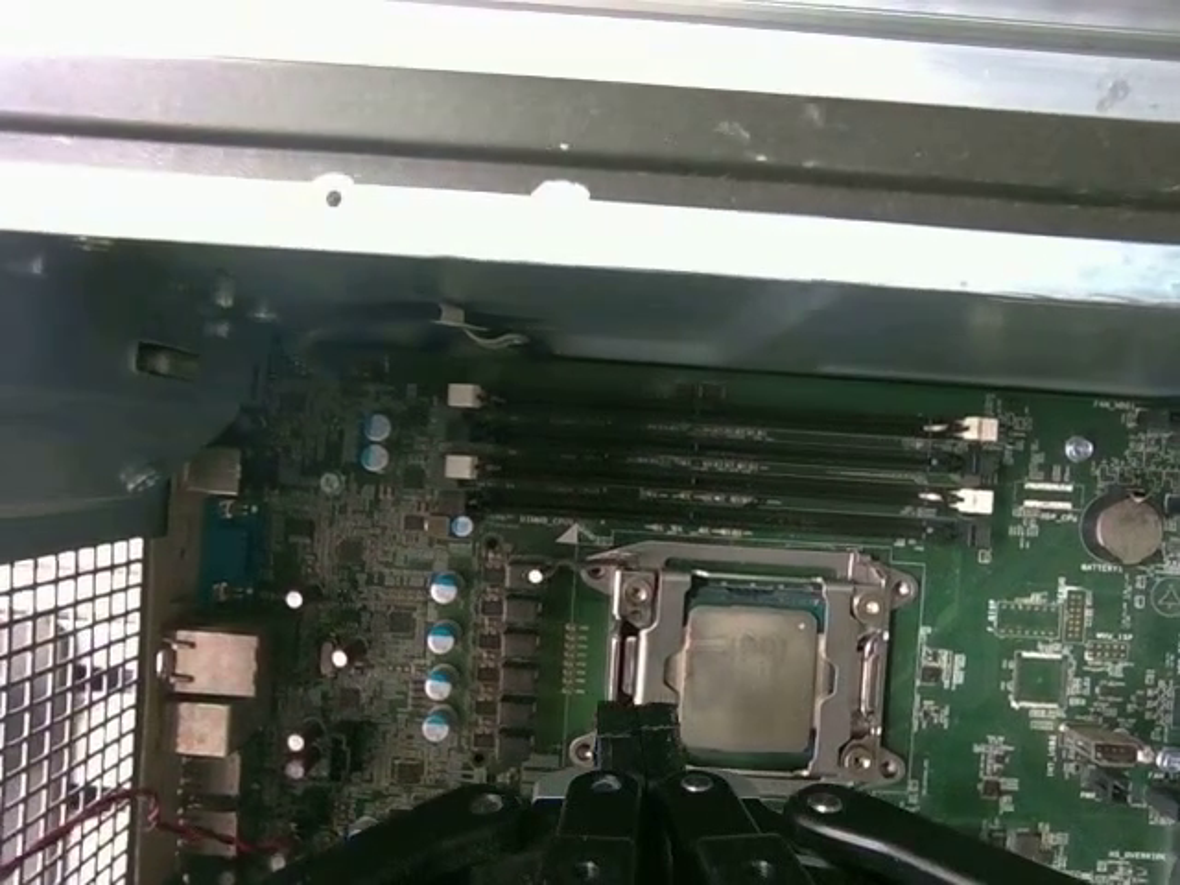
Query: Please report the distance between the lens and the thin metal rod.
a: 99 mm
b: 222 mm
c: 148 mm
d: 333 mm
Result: b
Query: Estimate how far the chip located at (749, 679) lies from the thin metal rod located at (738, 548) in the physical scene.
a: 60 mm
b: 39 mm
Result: b
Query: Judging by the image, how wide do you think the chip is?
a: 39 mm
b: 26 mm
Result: a
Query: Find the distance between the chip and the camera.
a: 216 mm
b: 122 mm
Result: a
